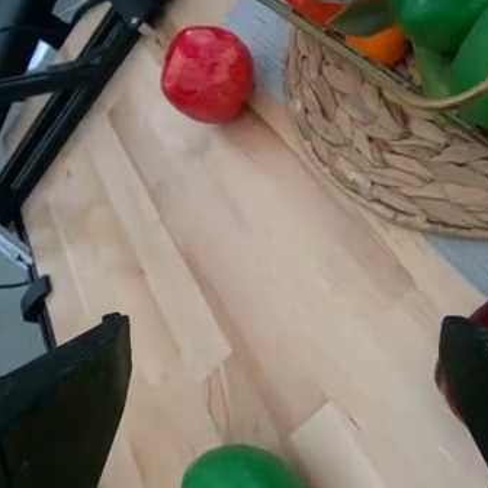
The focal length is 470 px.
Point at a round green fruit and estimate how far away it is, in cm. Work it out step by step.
Pixel: (238, 480)
Edge pixels: (185, 477), (297, 477)
Size in the image = 297 - 185 = 112 px
Real size ≈ 7.0 cm
Depth = focal length × real size / size in the image = 470 × 7.0 / 112 = 29.4 cm
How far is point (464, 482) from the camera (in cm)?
25.0
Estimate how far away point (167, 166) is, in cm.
48.2
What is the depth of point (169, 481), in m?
0.376
